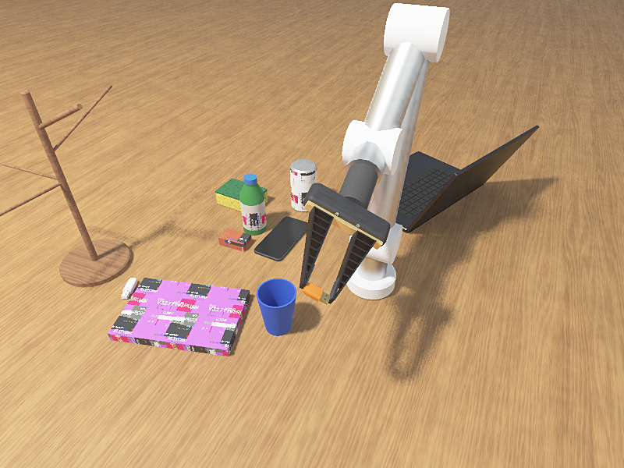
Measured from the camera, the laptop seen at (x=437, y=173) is 1227mm away.
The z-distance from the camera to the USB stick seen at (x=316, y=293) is 523mm.
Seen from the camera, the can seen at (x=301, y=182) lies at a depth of 1036mm.
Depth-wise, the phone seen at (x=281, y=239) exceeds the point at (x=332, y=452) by 373mm.
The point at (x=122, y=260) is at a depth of 929mm.
